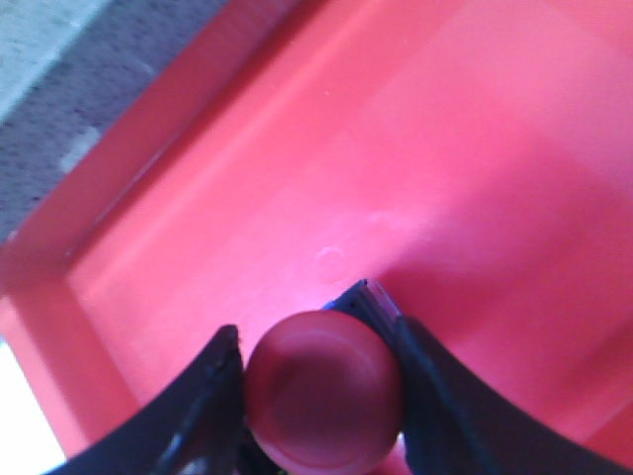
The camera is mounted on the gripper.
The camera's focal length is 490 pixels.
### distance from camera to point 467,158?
19.9 centimetres.

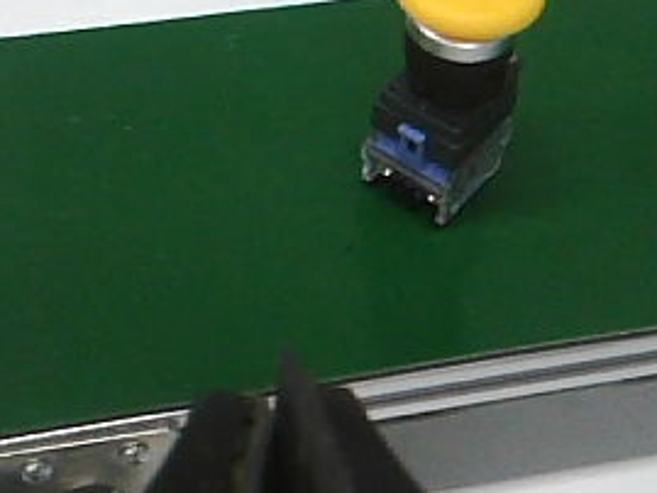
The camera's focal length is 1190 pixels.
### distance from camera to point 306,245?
33.8 centimetres.

